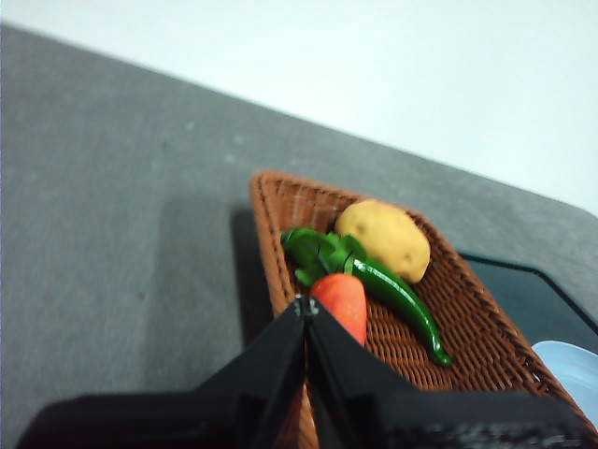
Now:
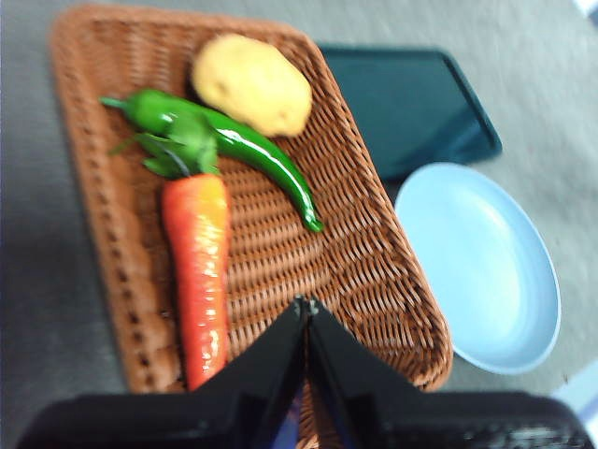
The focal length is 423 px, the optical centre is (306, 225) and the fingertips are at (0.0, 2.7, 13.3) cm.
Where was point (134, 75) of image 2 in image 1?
[292, 221]
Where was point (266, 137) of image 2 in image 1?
[394, 273]
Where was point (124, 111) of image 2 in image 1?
[284, 237]
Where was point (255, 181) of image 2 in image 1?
[384, 315]
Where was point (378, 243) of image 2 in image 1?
[518, 374]
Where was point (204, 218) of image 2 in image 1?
[345, 302]
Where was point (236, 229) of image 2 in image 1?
[367, 342]
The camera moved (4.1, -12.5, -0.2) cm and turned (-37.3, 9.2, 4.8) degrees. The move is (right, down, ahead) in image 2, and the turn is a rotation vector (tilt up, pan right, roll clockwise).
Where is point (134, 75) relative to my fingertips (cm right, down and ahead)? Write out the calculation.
In image 1: (292, 221)
Lens distortion: small
Corrected for the turn = (292, 221) rotated by (37.3, -9.2, -4.8) degrees = (192, -103)
Disparity in y = -103 - 75 = -178 px
Pixels from centre = -103 - 225 = -328 px
Depth = (focal length * move down - pixels from centre * move ahead) / disparity = (423 * (-12.5) - (-328) * (-0.2)) / (-178) = (-5287.5 - 65.6) / (-178) = -5353.1 / (-178) = 30.1 cm
Right of the camera ~ -12.1 cm
Down from the camera ~ -10.6 cm
Offset = (right, down, depth) - fingertips = (-12.1, -10.6, 30.1) - (0.0, 2.7, 13.3) = (-12.1, -13.3, 16.8) cm
Would closing now pinch that exact spot? no
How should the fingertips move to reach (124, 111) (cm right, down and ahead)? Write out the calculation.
In image 1: (284, 237)
Lens distortion: small
Corrected for the turn = (284, 237) rotated by (37.3, -9.2, -4.8) degrees = (186, -77)
Disparity in y = -77 - 111 = -188 px
Pixels from centre = -77 - 225 = -302 px
Depth = (focal length * move down - pixels from centre * move ahead) / disparity = (423 * (-12.5) - (-302) * (-0.2)) / (-188) = (-5287.5 - 60.4) / (-188) = -5347.9 / (-188) = 28.4 cm
Right of the camera ~ -12.1 cm
Down from the camera ~ -7.6 cm
Offset = (right, down, depth) - fingertips = (-12.1, -7.6, 28.4) - (0.0, 2.7, 13.3) = (-12.1, -10.3, 15.1) cm
Would closing now pinch that exact spot? no
